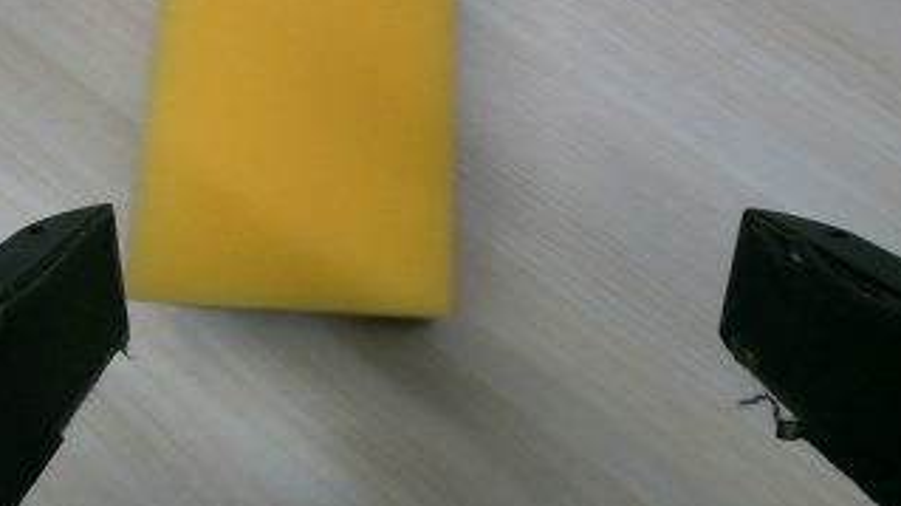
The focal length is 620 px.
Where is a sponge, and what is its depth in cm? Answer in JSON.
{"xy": [297, 83], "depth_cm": 13.3}
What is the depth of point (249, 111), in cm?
13.2
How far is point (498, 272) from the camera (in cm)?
15.7
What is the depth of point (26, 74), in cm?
17.7
